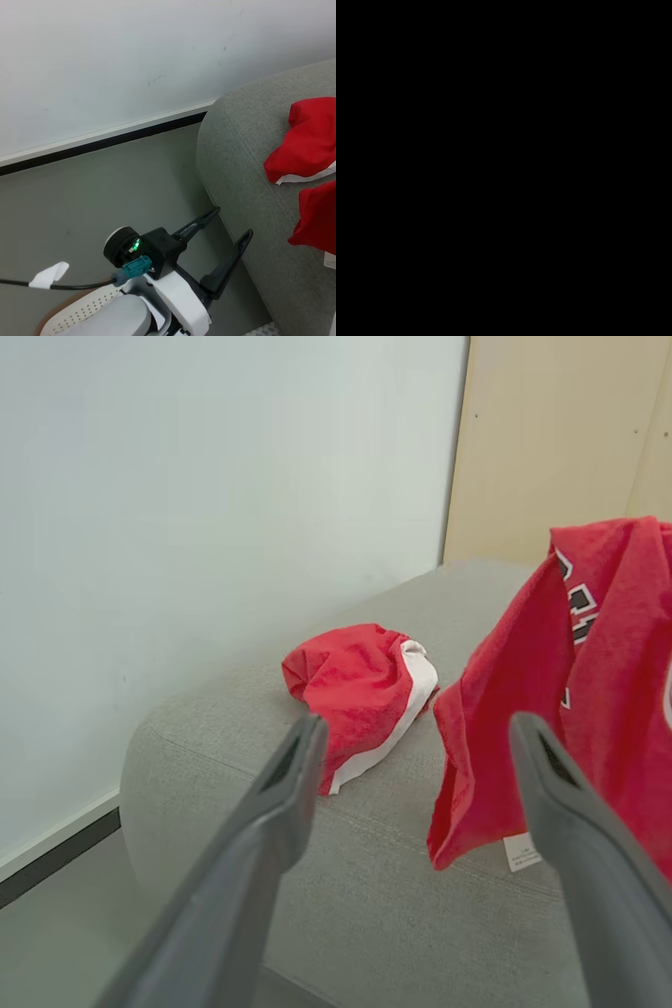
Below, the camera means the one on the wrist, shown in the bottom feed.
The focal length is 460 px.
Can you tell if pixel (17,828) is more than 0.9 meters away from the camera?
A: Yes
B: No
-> B: No
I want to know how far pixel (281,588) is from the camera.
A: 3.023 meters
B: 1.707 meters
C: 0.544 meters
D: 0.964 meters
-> D: 0.964 meters
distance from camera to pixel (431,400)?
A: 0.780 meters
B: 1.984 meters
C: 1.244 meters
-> C: 1.244 meters
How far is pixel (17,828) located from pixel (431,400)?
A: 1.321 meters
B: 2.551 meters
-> A: 1.321 meters
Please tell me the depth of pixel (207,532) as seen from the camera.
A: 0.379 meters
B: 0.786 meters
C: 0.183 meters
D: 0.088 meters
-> B: 0.786 meters
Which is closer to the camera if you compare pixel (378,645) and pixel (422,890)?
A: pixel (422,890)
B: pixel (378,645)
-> A: pixel (422,890)
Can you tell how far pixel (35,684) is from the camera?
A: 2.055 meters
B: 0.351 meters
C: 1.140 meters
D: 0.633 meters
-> D: 0.633 meters
